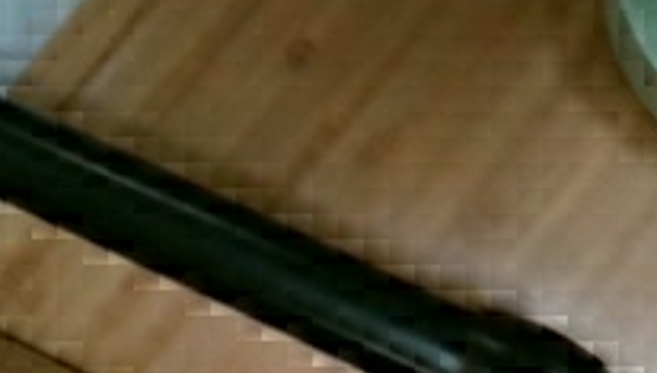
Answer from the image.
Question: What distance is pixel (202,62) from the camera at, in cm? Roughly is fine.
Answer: 30 centimeters

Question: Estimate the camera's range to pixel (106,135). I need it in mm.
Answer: 298 millimeters

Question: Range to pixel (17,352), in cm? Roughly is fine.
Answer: 27 centimeters

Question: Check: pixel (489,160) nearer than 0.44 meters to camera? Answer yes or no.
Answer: yes

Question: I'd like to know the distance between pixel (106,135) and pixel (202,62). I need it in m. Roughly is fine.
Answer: 0.04 meters

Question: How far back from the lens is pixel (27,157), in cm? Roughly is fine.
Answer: 23 centimeters

